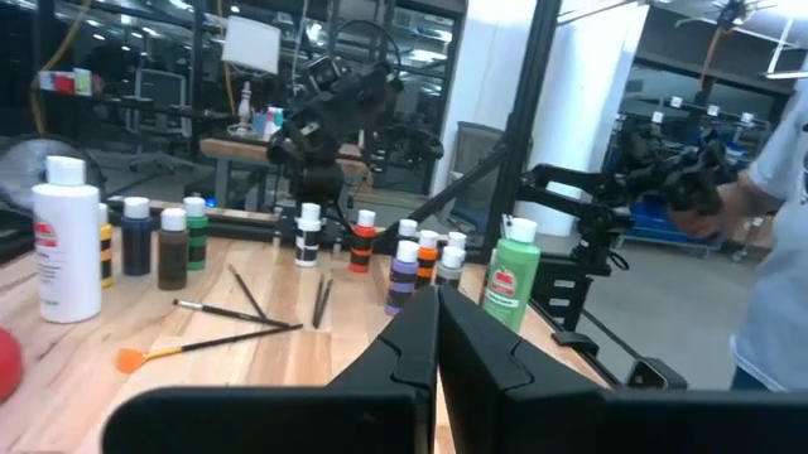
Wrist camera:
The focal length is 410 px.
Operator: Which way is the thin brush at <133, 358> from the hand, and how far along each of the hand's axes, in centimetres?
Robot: 26.5 left; 18.4 down; 21.5 forward
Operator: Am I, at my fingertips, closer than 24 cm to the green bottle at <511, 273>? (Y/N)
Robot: N
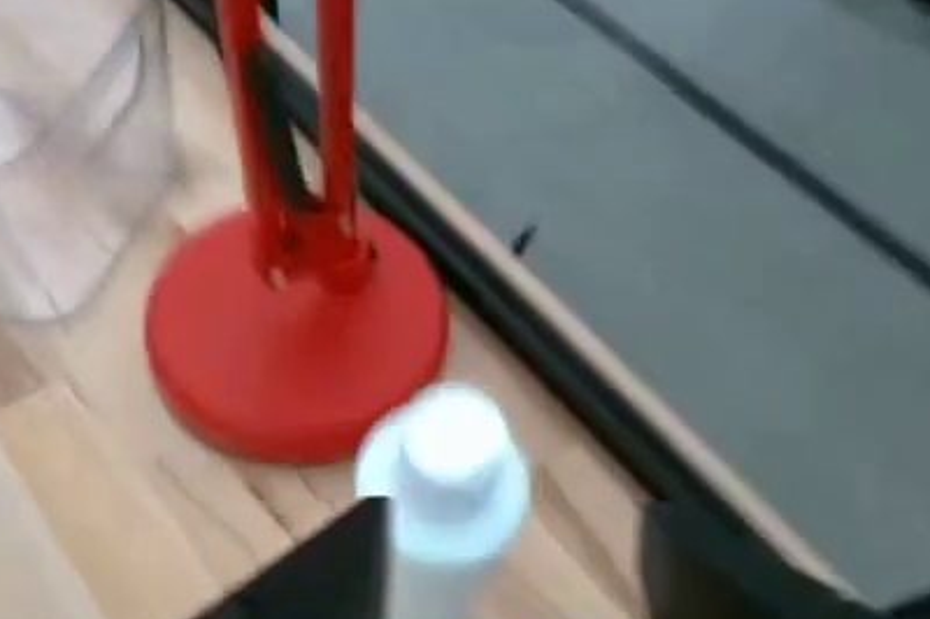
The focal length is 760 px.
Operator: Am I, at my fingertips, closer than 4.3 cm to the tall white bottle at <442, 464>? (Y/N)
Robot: N
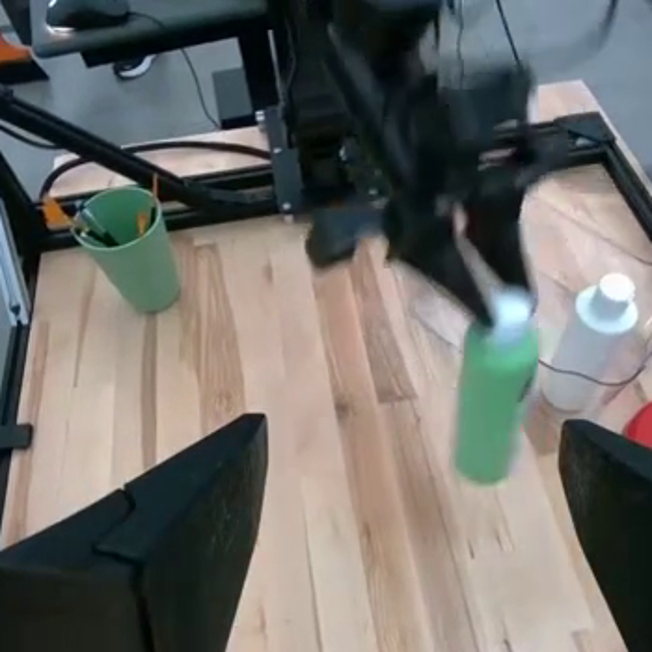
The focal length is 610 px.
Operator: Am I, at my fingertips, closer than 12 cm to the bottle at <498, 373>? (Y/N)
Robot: N
